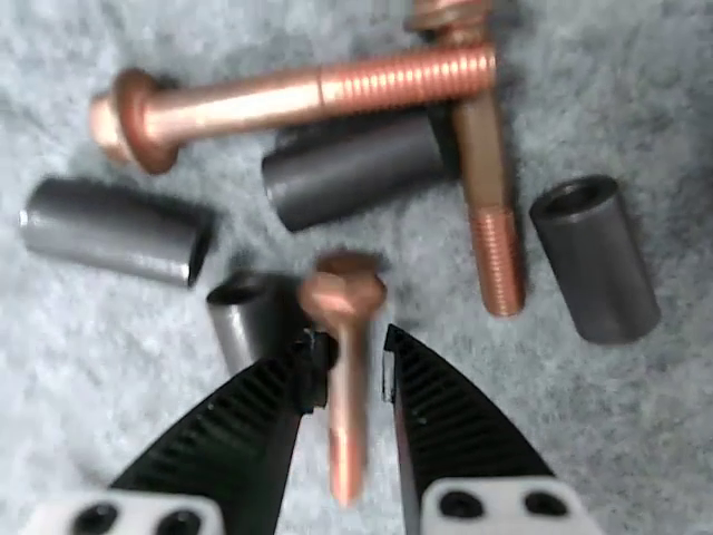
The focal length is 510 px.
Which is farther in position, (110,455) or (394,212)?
(110,455)

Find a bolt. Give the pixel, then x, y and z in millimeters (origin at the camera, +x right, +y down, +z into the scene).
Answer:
(345, 390), at (1, 32, 125)

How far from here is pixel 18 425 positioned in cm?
14.1

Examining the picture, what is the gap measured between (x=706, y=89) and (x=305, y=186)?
88 millimetres

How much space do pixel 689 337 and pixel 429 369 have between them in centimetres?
7.4

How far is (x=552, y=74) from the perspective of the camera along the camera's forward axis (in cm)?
10.6

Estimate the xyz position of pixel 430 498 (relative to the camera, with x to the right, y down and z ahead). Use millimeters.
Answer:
(13, 35, 74)

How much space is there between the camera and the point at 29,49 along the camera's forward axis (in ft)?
0.34

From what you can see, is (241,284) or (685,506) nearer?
(241,284)

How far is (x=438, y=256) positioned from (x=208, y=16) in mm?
73

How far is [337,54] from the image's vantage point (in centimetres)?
10.5

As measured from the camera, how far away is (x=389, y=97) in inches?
3.69

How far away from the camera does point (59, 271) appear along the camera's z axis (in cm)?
12.4

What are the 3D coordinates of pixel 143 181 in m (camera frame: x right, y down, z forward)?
(-0.046, -0.019, 0.116)

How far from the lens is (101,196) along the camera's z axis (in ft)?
0.37

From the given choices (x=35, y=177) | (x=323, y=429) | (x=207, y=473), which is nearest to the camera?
(x=207, y=473)

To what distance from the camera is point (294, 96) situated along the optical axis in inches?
3.76
